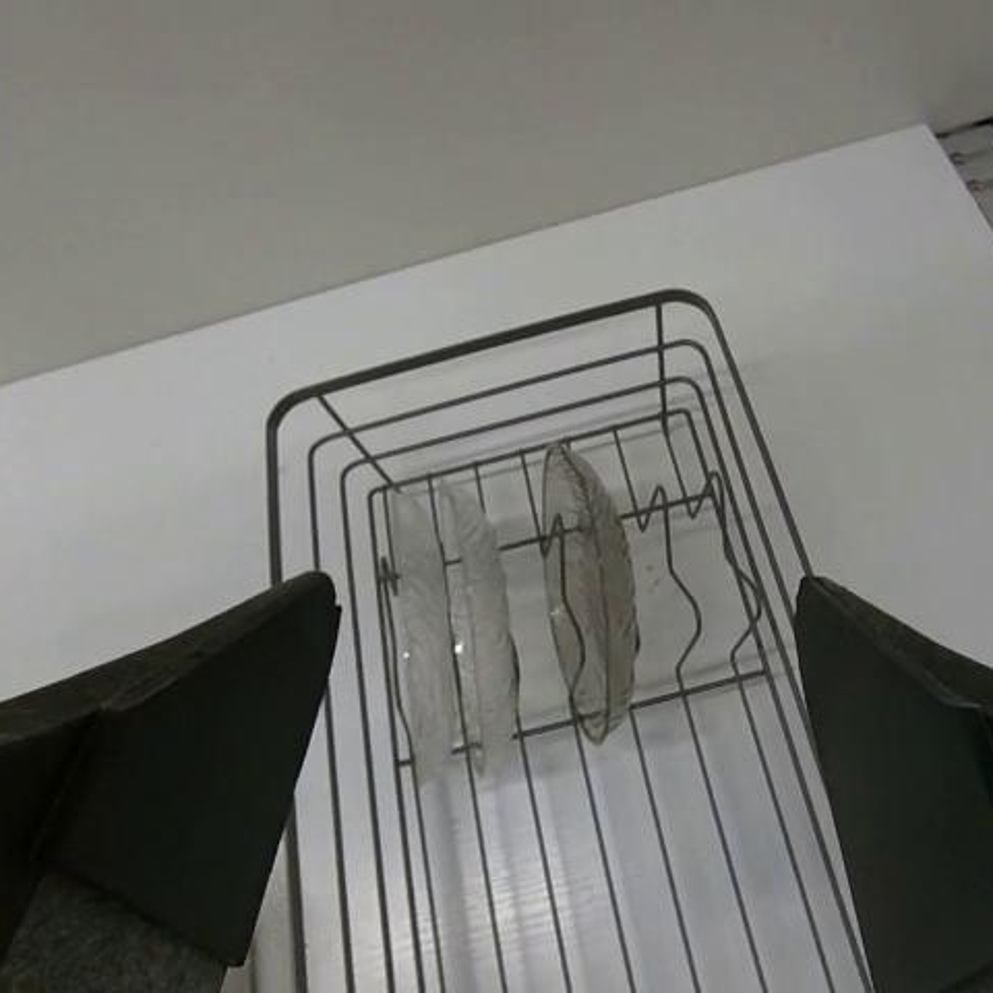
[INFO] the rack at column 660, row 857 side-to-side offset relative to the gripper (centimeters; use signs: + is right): +4
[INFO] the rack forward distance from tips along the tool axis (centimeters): 4
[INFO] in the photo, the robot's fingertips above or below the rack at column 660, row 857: above
